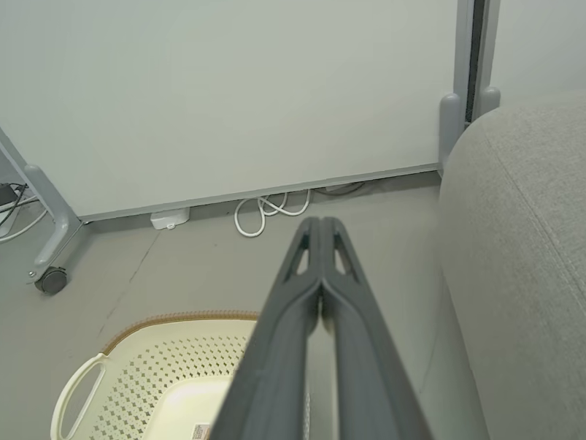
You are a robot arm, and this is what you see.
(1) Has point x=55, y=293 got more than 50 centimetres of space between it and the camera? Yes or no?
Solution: Yes
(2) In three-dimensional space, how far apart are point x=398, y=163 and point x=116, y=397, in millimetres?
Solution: Approximately 679 millimetres
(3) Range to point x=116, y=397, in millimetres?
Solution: Approximately 517 millimetres
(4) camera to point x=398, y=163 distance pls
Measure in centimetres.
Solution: Approximately 80.2 centimetres
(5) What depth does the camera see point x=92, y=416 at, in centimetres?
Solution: Approximately 47.8 centimetres
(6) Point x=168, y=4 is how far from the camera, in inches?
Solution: Approximately 24.4 inches
